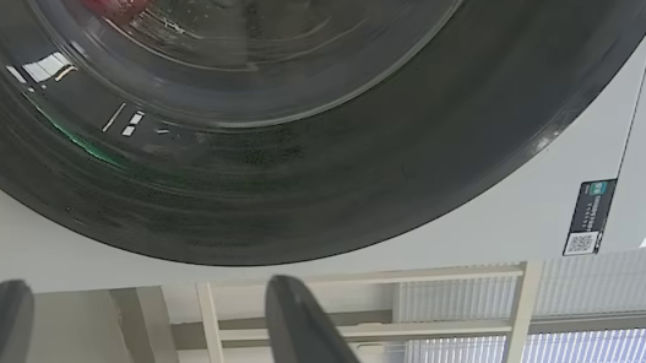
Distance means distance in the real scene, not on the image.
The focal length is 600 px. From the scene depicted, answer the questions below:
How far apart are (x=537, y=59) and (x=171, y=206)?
0.230m

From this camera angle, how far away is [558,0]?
36.8 cm

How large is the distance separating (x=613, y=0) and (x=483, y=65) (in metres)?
0.067

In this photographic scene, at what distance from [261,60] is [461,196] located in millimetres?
159

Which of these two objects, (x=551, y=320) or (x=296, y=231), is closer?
(x=296, y=231)

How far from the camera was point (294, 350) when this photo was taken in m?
0.084

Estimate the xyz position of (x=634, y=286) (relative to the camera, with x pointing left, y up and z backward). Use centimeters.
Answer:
(-76.4, -27.1, -179.3)

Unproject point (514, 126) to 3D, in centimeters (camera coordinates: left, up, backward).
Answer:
(-10.5, 3.1, -39.3)

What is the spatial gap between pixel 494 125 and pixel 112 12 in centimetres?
26.4

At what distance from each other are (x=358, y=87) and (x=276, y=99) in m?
0.053

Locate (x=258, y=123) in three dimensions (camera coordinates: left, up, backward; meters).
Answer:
(0.042, 0.037, -0.391)

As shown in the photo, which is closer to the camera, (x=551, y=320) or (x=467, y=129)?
(x=467, y=129)

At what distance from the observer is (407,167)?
403 mm

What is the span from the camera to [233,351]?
5.140 ft

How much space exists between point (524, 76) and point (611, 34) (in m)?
0.044

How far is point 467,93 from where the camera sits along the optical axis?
38.8 cm

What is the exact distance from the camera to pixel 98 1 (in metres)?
0.414

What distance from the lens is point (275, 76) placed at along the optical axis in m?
0.427

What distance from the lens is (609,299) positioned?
1.814 metres

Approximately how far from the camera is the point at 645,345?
189.6 centimetres
